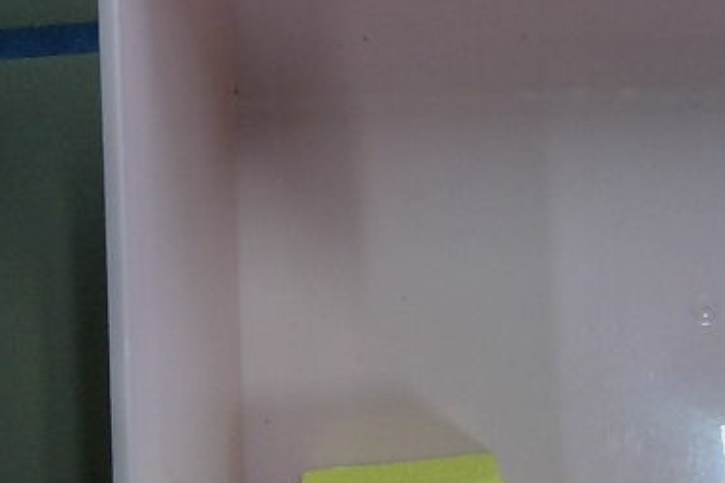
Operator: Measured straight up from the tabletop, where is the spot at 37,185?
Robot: 0.0 centimeters
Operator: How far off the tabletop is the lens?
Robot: 29.4 centimeters
